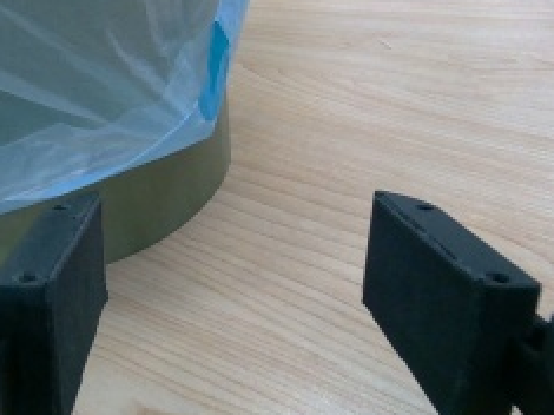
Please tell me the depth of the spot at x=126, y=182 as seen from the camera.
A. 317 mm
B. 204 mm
B
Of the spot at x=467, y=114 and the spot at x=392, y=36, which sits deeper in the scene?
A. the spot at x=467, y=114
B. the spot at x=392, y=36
B
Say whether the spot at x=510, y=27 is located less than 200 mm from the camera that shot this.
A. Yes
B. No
B
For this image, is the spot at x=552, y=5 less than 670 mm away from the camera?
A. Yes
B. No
A
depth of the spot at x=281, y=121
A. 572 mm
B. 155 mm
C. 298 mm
C
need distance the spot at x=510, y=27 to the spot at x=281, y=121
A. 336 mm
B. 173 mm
B
